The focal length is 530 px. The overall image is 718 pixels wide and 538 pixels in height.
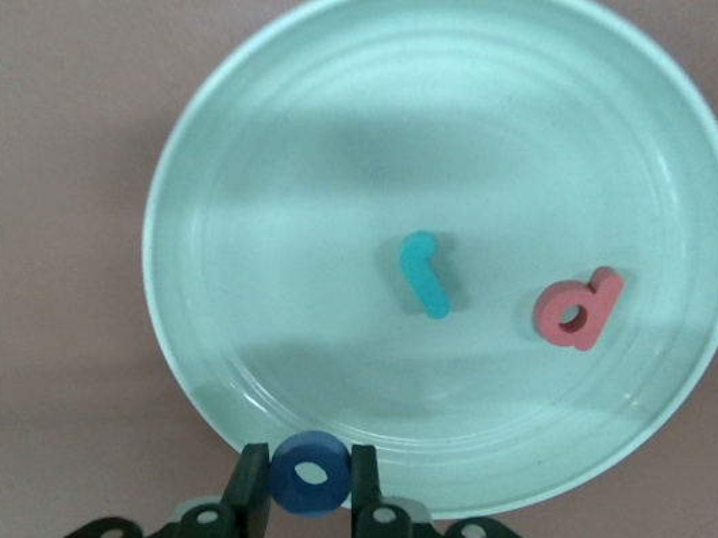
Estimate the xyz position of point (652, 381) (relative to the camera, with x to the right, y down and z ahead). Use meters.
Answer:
(0.105, 0.040, 0.189)

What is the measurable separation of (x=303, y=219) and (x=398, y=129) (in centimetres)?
4.6

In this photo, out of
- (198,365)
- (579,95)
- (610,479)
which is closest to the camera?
(579,95)

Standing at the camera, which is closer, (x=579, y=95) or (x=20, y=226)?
(x=579, y=95)

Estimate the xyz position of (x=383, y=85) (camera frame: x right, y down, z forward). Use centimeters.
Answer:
(0.8, -5.9, 17.1)

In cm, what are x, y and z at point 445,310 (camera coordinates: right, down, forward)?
(3.2, 1.5, 19.4)

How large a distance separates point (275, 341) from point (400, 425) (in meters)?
0.063

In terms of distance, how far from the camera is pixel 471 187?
183 mm

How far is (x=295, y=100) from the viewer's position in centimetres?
17.1

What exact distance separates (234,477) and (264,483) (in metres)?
0.015

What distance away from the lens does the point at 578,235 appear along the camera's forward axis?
18.6cm

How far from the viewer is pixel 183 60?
0.582 ft

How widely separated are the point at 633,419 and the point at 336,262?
123 mm

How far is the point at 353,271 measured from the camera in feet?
0.641

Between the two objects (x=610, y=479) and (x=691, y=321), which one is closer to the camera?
(x=691, y=321)

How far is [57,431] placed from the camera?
23.8cm

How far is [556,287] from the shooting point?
0.629 ft

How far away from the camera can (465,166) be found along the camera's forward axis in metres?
0.180

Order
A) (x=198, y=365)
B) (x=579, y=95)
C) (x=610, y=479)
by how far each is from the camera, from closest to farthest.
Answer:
(x=579, y=95)
(x=198, y=365)
(x=610, y=479)

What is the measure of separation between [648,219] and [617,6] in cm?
6.9

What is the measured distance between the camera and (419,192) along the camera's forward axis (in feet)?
0.605

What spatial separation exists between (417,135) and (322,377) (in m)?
0.101

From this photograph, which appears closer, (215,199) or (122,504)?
(215,199)
